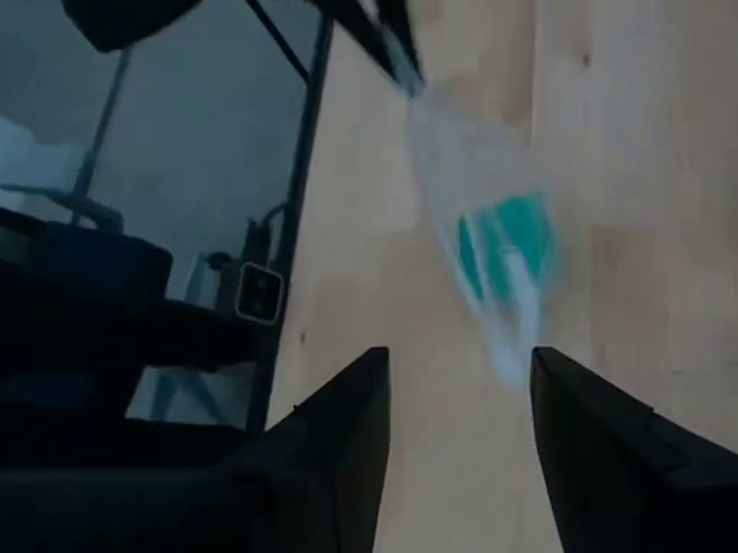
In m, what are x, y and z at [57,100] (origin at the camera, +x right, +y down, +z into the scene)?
(-1.562, -0.886, 2.627)

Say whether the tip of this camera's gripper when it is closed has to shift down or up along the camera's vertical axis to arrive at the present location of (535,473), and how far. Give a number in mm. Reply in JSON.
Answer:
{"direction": "down", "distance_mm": 99}

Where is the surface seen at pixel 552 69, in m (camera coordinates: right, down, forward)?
(0.137, -0.154, 0.362)

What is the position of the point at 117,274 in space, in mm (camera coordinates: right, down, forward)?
(-494, -4, 1024)

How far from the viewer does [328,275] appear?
1.370 feet

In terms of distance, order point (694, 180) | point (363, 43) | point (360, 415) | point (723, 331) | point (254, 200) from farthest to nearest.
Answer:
point (254, 200) → point (694, 180) → point (723, 331) → point (363, 43) → point (360, 415)

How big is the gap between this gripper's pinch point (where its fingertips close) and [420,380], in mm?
245

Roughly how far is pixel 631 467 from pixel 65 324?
97.4cm

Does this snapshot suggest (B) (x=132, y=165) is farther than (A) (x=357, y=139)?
Yes

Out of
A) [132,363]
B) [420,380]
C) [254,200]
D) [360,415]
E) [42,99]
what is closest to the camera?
[360,415]

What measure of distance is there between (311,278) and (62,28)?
3.241 metres

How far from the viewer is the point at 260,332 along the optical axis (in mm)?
418

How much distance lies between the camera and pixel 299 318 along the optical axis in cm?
42.0

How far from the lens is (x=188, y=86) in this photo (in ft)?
6.732

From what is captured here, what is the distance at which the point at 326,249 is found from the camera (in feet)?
1.401

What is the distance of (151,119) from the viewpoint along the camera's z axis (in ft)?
6.955

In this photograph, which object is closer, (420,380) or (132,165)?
(420,380)

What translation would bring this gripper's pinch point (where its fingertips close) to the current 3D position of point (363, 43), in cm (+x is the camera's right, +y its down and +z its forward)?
(-2.1, -11.3, 9.4)

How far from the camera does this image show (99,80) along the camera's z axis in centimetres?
246.3

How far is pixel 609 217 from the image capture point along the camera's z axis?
309 millimetres

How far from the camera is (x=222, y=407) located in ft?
4.486

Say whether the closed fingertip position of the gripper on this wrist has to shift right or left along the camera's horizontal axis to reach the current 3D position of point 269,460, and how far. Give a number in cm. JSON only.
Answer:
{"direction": "left", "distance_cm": 3.1}

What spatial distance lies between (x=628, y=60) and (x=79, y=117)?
2.682 m

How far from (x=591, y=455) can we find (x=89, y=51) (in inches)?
123.32

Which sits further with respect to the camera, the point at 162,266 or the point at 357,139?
the point at 162,266

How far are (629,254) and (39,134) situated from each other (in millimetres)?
3019

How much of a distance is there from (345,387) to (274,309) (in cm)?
34.5
